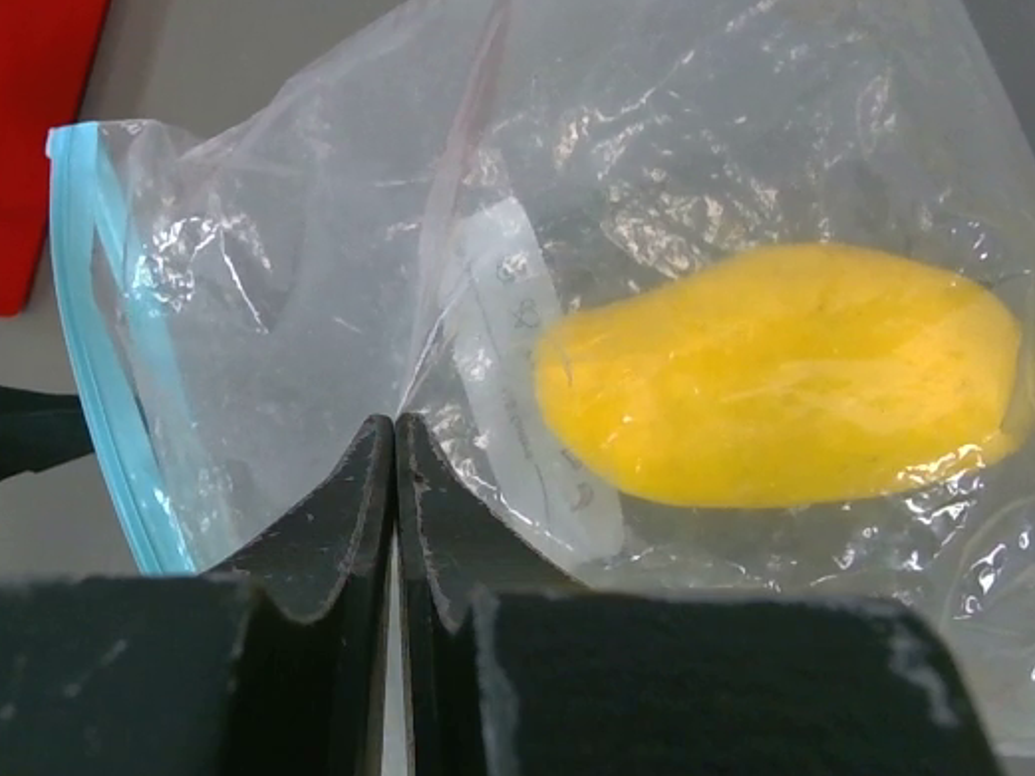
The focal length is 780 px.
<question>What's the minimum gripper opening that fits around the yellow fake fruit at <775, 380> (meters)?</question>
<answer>0.069</answer>
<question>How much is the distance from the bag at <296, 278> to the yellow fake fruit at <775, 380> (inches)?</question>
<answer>7.5</answer>
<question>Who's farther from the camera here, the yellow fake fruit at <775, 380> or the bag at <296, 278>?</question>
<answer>bag</answer>
